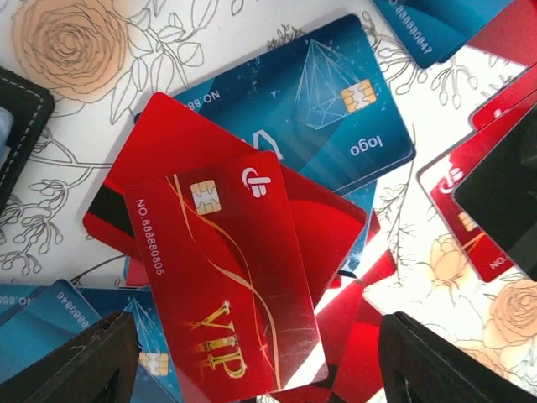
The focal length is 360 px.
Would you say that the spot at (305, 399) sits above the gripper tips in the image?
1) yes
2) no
2)
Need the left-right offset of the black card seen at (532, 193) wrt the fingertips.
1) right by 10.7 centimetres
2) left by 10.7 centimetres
1)
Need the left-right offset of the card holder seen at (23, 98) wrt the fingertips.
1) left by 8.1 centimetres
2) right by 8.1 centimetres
1)
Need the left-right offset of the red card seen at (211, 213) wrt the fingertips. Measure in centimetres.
Left by 1.7 centimetres.
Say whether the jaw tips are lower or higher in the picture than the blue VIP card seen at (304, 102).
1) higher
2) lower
2)
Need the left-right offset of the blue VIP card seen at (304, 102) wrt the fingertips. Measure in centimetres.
Right by 1.5 centimetres.
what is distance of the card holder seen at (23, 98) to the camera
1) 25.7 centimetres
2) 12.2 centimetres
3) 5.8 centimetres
2)
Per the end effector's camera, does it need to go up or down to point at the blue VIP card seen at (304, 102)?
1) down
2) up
2)
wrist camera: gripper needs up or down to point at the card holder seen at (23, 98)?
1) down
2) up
2)
